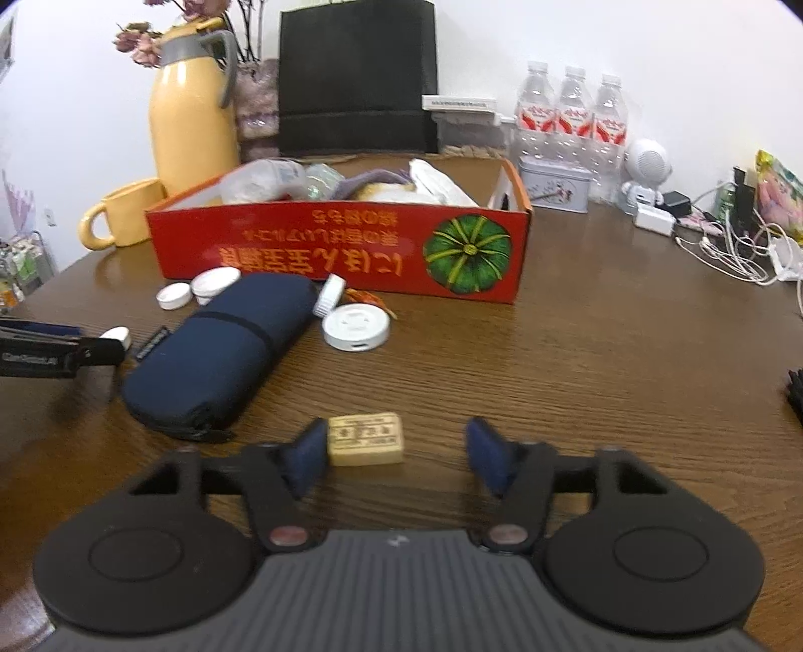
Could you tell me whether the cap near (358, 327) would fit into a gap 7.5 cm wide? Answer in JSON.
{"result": true}

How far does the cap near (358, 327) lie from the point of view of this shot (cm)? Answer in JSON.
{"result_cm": 22.7}

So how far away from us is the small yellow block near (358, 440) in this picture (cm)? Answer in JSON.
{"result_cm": 15.4}

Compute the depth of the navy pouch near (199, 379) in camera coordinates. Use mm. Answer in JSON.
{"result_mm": 157}

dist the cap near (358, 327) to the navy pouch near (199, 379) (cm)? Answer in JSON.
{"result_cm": 10.1}

